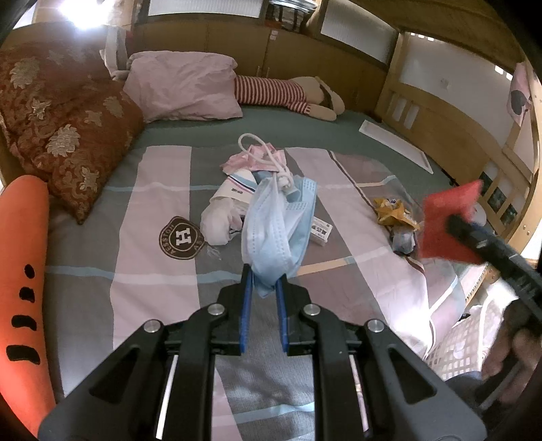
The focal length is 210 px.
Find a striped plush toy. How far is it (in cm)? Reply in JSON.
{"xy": [288, 94], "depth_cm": 91.3}
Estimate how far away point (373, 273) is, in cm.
33.2
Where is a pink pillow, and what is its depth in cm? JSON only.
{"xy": [182, 85], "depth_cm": 62.3}
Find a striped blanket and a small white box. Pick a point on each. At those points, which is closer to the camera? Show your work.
Striped blanket: pixel (149, 271), depth ≈ 26.2 cm
Small white box: pixel (320, 231), depth ≈ 35.1 cm
Comparison: 26.2 < 35.1
Answer: striped blanket
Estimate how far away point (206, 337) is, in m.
0.06
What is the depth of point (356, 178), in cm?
56.3
